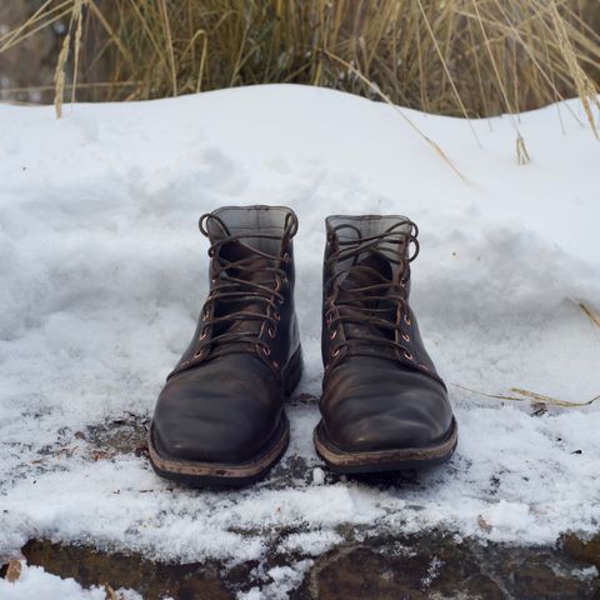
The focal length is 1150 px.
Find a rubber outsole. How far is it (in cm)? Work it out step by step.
Position in the image: (230, 470)
Edges: (173, 480), (299, 381)
Size in pixels = √((299 - 173)² + (480 - 381)²) = 160 px
Real size ≈ 12.6 cm
Distance = focal length × real size / size in pixels = 1150 × 12.6 / 160 = 90.6 cm
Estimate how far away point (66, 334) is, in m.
1.15
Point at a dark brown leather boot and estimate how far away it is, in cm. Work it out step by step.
Position in the image: (235, 356)
Edges: (208, 484), (268, 206)
Size in pixels = √((268 - 208)² + (484 - 206)²) = 284 px
Real size ≈ 24.6 cm
Distance = focal length × real size / size in pixels = 1150 × 24.6 / 284 = 99.6 cm
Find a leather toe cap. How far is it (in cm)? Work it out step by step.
Position in the image: (384, 408)
Edges: (323, 401), (451, 415)
Size in pixels = √((451 - 323)² + (415 - 401)²) = 129 px
Real size ≈ 10.6 cm
Distance = focal length × real size / size in pixels = 1150 × 10.6 / 129 = 94.5 cm
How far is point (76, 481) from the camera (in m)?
0.93
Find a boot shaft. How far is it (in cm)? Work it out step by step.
Position in the image: (248, 286)
Edges: (239, 351), (258, 206)
Size in pixels = √((258 - 239)² + (351 - 206)²) = 146 px
Real size ≈ 13.4 cm
Distance = focal length × real size / size in pixels = 1150 × 13.4 / 146 = 105.5 cm
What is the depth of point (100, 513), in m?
0.88
